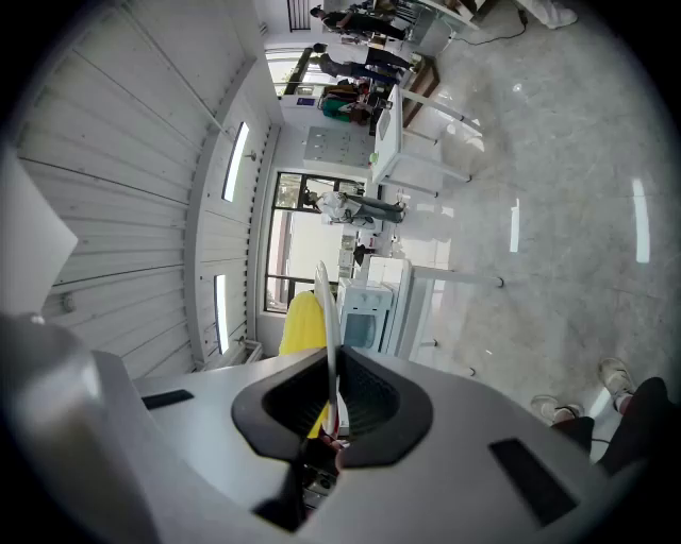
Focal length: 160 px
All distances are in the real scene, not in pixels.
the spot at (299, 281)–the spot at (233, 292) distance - 1.6 meters
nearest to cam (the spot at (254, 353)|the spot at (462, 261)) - the spot at (462, 261)
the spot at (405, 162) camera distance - 2.3 meters
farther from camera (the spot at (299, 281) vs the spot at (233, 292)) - the spot at (299, 281)
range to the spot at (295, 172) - 3.6 meters
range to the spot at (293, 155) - 3.3 meters
